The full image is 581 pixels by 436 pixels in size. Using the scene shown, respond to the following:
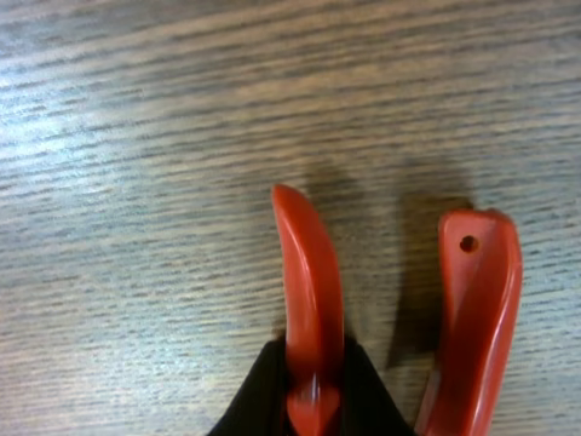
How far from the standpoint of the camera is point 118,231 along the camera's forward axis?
91 millimetres

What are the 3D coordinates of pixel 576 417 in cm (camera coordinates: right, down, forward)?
(7.4, 5.2, 9.6)

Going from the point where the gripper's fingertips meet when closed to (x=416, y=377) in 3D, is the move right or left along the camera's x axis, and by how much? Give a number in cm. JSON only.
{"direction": "right", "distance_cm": 2.6}

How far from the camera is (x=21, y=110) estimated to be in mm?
84

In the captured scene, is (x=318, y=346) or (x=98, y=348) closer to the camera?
(x=318, y=346)

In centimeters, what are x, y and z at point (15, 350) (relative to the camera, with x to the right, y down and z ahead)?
(-7.2, 3.5, 10.7)

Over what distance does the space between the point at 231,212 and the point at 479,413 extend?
69mm

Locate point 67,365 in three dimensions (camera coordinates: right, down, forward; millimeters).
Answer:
(-59, 39, 107)

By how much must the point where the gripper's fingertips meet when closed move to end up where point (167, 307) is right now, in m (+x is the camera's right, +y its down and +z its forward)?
(-0.035, -0.013, 0.002)

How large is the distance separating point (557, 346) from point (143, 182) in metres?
0.103

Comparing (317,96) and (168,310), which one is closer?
(317,96)

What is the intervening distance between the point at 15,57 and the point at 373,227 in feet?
0.262

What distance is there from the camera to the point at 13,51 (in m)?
0.080

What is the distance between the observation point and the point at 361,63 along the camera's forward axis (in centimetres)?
7.3

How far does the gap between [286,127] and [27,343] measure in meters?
0.088

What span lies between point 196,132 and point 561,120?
0.072m

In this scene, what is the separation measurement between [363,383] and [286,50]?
0.063m

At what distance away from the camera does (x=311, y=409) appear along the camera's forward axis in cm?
8.0

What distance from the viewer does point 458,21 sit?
0.226ft

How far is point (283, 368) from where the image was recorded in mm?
81

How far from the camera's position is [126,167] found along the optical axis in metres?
0.086

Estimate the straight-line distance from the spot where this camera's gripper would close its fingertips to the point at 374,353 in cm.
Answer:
1.5

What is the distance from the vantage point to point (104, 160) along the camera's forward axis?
86 mm

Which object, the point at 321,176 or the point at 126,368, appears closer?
the point at 321,176
